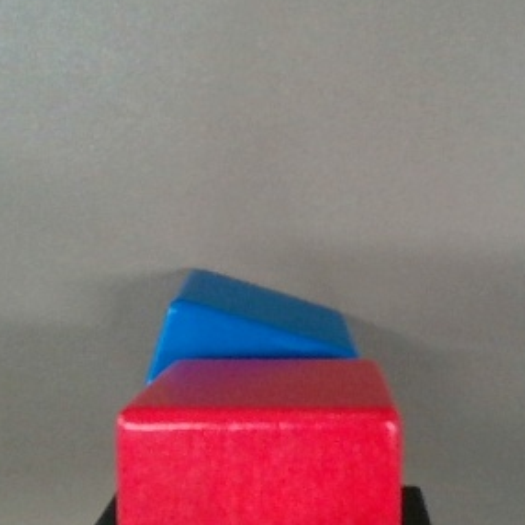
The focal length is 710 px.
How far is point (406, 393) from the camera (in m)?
0.230
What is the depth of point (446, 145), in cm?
21.7
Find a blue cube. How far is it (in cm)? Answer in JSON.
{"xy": [221, 318], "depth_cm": 17.9}
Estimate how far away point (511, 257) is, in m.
0.224
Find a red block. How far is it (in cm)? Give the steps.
Location: (257, 465)
Endpoints: (120, 519), (399, 519)
Span in the image = 399 − 120 = 279 px
Real span ≈ 4.9 cm
Depth = focal length × real span / span in the image = 710 × 4.9 / 279 = 12.5 cm
